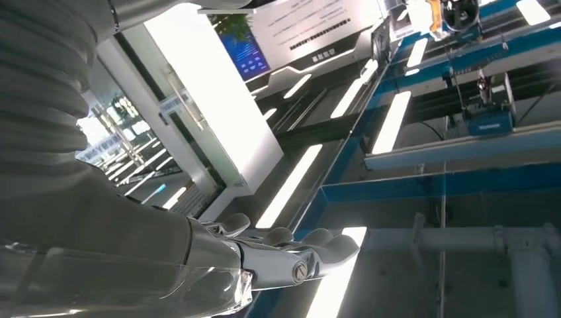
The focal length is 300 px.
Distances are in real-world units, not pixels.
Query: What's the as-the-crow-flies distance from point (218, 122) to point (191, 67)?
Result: 2.3 feet
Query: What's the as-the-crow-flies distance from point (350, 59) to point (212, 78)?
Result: 16.6 feet
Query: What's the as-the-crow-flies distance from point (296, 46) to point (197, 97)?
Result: 18.0 feet
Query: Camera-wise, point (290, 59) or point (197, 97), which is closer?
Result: point (197, 97)
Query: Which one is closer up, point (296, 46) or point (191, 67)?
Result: point (191, 67)
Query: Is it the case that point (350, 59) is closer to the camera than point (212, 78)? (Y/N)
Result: N
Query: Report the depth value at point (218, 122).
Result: 12.0 feet
